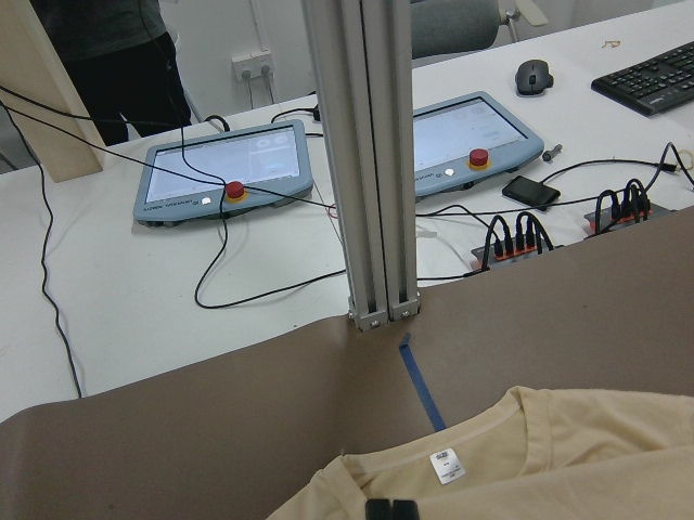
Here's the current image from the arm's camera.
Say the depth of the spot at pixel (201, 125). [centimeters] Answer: 103.4 cm
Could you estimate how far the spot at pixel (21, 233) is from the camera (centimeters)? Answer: 85.9 cm
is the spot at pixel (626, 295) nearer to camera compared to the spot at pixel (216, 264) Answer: Yes
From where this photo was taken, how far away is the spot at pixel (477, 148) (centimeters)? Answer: 79.0 cm
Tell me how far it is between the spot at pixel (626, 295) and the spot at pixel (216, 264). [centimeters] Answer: 53.5 cm
